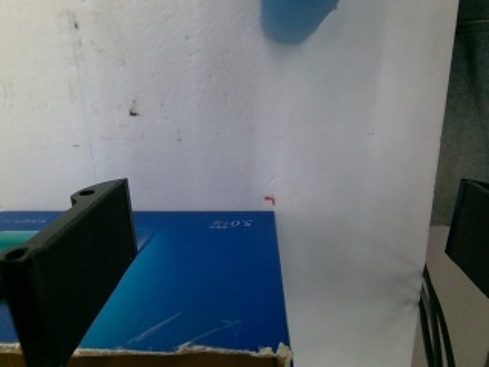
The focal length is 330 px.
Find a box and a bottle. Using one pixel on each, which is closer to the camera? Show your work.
Box: pixel (197, 282), depth ≈ 18.8 cm
Bottle: pixel (297, 19), depth ≈ 25.2 cm
Comparison: 18.8 < 25.2
Closer to the camera: box
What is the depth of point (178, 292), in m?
0.178
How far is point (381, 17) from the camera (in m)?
0.252
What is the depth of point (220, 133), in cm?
27.5
